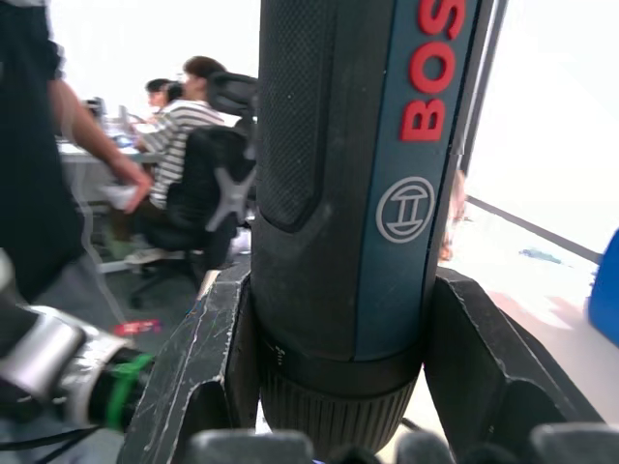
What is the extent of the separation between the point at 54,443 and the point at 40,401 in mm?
49

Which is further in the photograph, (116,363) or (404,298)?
(116,363)

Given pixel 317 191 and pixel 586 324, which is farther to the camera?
pixel 586 324

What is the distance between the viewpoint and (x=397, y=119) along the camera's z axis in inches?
2.22

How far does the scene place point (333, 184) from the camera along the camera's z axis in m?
0.06

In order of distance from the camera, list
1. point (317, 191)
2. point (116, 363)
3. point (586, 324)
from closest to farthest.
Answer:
point (317, 191) < point (116, 363) < point (586, 324)

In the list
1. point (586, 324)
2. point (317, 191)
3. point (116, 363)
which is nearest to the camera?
point (317, 191)

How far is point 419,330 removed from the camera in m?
0.08

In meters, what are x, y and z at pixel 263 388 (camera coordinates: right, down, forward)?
(-0.011, 0.036, 0.084)

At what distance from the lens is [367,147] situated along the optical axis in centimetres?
5.7

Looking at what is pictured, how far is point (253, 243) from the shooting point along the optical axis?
7.4cm

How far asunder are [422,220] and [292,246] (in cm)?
2.2

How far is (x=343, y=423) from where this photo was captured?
78 millimetres

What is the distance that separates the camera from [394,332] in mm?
70

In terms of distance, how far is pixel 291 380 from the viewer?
0.245 ft

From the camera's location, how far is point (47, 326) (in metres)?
0.26

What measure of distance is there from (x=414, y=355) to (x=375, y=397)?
12 mm

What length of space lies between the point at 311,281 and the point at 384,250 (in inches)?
0.52

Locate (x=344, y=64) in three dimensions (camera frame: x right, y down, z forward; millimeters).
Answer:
(5, -23, 54)

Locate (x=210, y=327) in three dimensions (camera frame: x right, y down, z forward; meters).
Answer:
(-0.017, 0.017, 0.065)

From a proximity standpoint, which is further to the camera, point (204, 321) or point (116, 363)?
point (116, 363)

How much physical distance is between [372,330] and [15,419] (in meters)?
0.29
